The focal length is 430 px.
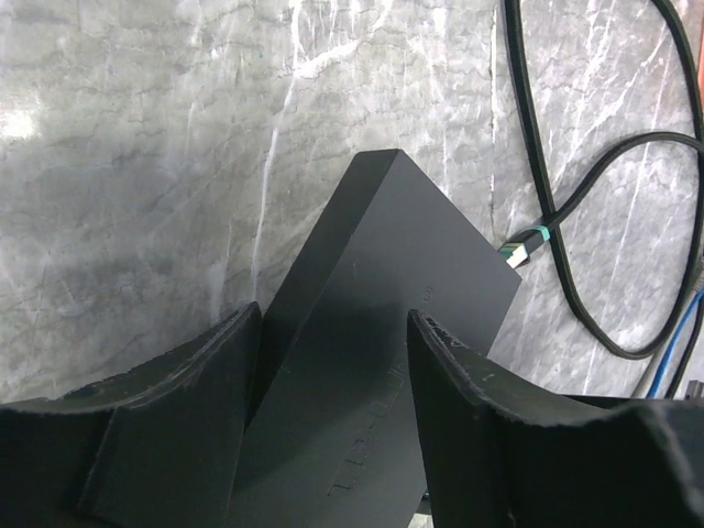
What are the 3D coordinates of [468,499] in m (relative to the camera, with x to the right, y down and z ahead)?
(0.021, 0.041, 0.075)

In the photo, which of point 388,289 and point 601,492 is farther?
point 388,289

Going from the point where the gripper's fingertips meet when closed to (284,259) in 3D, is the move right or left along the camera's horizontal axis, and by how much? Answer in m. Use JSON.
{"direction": "left", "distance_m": 0.018}

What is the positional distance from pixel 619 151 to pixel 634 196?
0.170ft

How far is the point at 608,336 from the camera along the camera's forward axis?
334 millimetres

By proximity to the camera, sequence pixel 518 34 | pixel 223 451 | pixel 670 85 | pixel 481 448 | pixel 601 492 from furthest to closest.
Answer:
pixel 670 85
pixel 518 34
pixel 223 451
pixel 481 448
pixel 601 492

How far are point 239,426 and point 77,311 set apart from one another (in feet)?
0.185

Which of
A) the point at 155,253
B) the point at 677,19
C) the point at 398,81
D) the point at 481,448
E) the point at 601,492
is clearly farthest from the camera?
the point at 677,19

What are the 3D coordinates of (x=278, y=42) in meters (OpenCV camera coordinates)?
(-0.024, -0.075, 0.143)

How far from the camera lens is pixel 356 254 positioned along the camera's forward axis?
14.4 centimetres

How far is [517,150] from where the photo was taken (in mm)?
229

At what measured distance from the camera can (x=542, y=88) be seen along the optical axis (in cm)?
23.4

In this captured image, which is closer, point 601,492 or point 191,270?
point 601,492

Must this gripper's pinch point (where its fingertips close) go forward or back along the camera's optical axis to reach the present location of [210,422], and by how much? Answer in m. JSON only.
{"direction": "back", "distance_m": 0.051}

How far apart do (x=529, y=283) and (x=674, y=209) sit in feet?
0.736

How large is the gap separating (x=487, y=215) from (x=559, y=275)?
8.7 centimetres

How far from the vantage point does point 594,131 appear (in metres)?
0.273

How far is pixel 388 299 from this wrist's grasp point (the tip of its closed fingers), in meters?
0.021

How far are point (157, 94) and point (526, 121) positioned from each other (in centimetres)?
18.1

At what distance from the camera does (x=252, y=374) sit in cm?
13.9

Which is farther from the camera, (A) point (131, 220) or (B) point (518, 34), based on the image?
(B) point (518, 34)

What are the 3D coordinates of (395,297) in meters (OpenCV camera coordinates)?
(0.016, 0.011, 0.157)

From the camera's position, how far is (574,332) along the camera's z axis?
299 millimetres

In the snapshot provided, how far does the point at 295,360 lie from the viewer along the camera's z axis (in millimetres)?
137

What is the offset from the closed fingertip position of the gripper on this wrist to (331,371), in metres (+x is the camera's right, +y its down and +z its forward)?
(0.000, 0.018, -0.004)

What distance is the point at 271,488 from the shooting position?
0.140 meters

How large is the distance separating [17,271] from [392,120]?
0.137m
